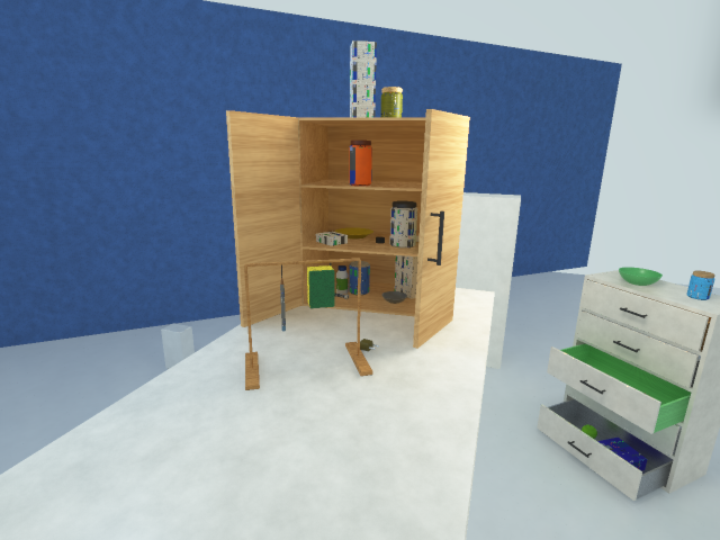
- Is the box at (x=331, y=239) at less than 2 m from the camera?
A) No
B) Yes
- B) Yes
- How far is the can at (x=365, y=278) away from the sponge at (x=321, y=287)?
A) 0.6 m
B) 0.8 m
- A) 0.6 m
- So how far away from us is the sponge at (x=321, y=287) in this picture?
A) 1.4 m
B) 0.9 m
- B) 0.9 m
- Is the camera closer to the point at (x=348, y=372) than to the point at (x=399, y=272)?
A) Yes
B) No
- A) Yes
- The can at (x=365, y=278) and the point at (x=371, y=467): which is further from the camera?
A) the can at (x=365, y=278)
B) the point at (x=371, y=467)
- A) the can at (x=365, y=278)
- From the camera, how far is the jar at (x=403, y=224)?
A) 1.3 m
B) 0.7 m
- A) 1.3 m
